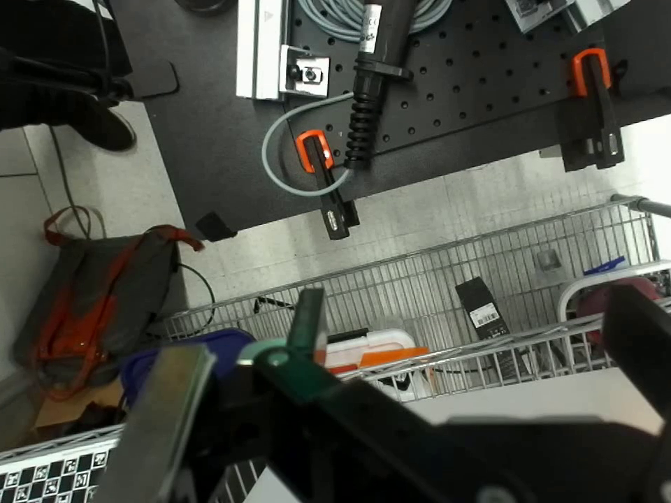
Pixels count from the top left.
[request] Find the distance between the grey backpack near (144,286) and the black carton near (477,296). Answer in inches. Leave out the unit.
[reply] 34.1
[request] Estimate the distance between the camera and pixel (146,22). Answer in inches. Leave out the unit.
[reply] 22.0
[request] What's the camera's distance to pixel (500,446)? Answer in inches. Leave out the unit.
[reply] 3.4
[request] Report the depth value at pixel (226,140). Answer in inches. Leave out the unit.
[reply] 22.4
[request] Compared with pixel (98,163), is the black carton near (477,296) farther from the camera? (Y/N)
[reply] N
[request] ok so the grey backpack near (144,286) and pixel (590,34), which one is further away from the camera in this shot
[reply] grey backpack near (144,286)
[request] Camera-to-pixel (499,100) range? Answer in inches. Leave out the unit.
[reply] 19.9
